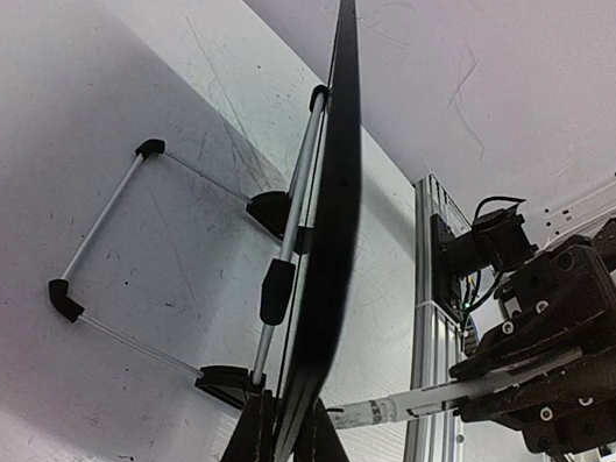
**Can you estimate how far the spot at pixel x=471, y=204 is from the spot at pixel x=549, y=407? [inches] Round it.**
26

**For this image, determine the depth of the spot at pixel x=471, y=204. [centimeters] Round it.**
74

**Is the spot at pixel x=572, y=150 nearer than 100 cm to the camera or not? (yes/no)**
Yes

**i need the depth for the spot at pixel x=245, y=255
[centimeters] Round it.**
31

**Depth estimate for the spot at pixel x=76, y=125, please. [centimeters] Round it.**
24

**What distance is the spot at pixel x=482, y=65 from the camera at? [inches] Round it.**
22

